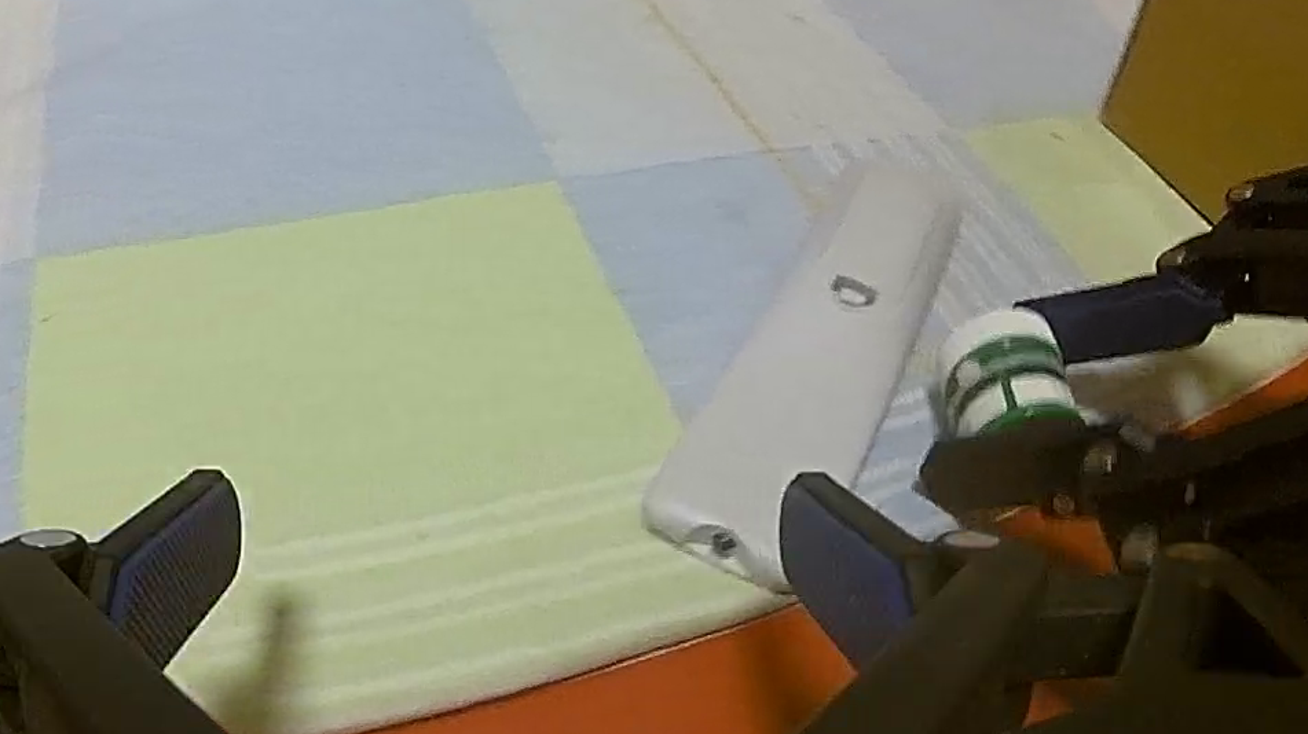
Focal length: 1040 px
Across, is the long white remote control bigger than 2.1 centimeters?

Yes

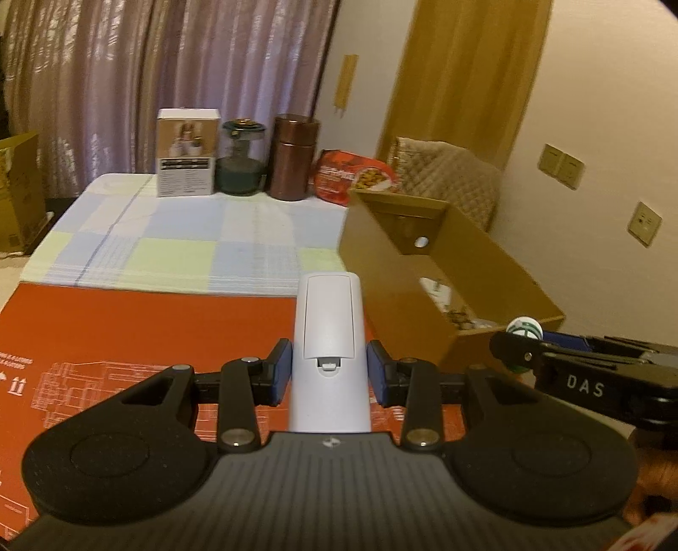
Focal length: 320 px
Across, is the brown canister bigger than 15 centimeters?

No

